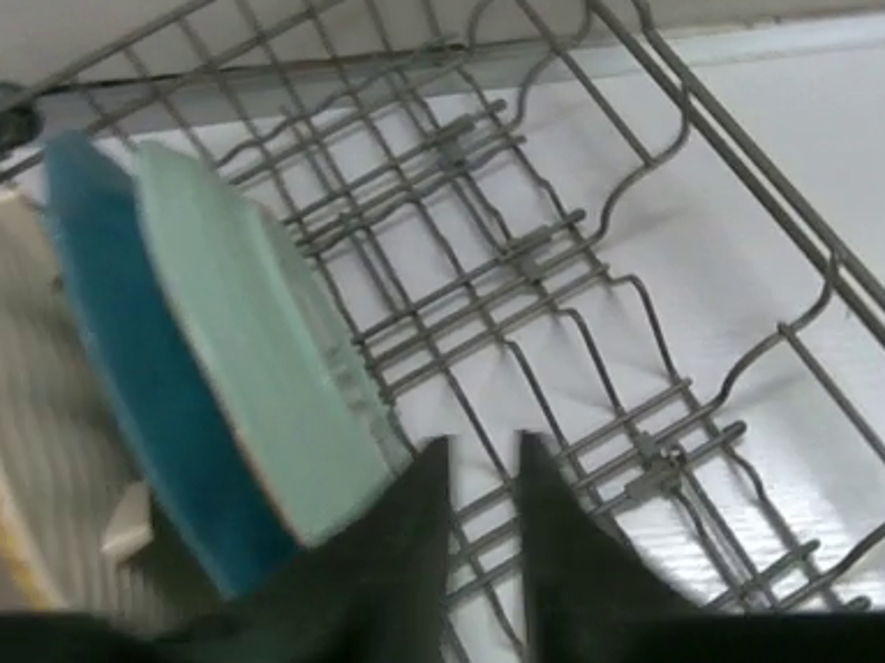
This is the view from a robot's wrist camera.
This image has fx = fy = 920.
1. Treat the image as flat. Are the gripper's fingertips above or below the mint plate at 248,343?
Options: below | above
below
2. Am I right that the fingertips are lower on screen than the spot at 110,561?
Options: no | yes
no
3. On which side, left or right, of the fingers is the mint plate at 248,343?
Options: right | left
left
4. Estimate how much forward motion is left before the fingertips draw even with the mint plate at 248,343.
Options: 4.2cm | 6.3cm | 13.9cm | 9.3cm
6.3cm
